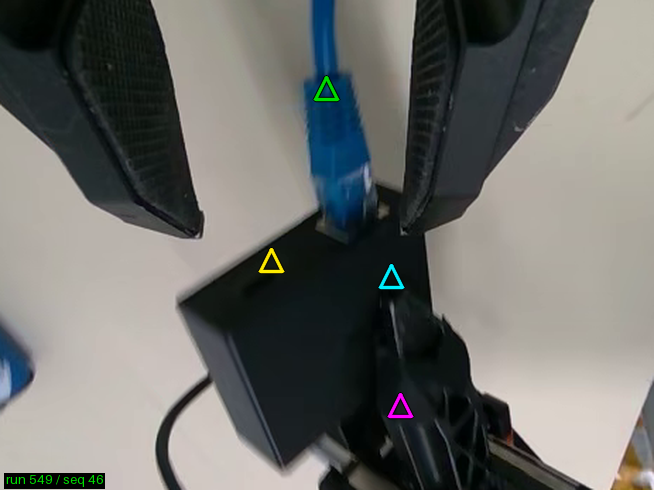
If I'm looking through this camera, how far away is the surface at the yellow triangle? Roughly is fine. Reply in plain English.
126 millimetres.

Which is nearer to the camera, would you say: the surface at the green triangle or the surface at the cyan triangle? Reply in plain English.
The surface at the green triangle is closer to the camera.

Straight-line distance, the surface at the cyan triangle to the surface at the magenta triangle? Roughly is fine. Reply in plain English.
They're about 32 millimetres apart.

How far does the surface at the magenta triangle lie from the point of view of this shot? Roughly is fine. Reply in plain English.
It's roughly 137 millimetres from the lens.

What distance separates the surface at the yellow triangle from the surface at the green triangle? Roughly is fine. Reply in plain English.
They're about 39 millimetres apart.

